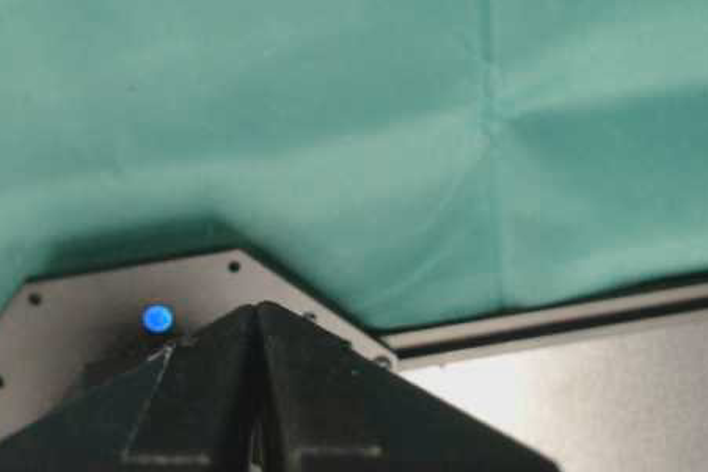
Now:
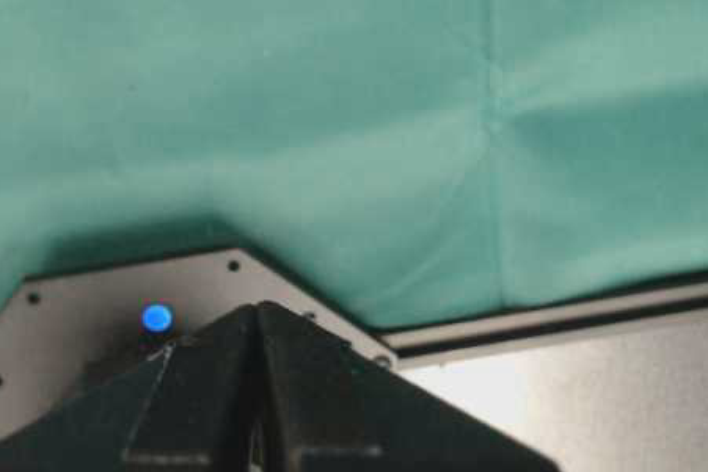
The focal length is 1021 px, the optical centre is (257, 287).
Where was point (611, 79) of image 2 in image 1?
[610, 80]
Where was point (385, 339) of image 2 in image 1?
[385, 340]
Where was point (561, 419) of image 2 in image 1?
[561, 420]
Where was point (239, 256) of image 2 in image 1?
[239, 257]
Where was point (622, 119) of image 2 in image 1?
[621, 120]
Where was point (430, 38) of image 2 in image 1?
[430, 39]
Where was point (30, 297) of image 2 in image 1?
[31, 298]
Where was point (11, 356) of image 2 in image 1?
[13, 357]
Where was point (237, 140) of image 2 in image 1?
[237, 141]
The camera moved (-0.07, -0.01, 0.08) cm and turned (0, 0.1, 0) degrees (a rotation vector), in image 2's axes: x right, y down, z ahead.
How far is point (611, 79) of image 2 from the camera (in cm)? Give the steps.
Match in image 1: (610, 80)
Lens distortion: small
With the camera's turn undone = (610, 80) rotated by (0, -0.1, 0) degrees = (608, 80)
Shift in x = 608 - 611 = -3 px, too small to triangulate
Depth ≈ 38.1 cm
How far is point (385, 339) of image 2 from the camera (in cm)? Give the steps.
Match in image 1: (385, 340)
Lens distortion: small
With the camera's turn undone = (385, 340) rotated by (0, -0.1, 0) degrees = (383, 340)
Shift in x = 383 - 385 = -2 px, too small to triangulate
Depth ≈ 40.7 cm
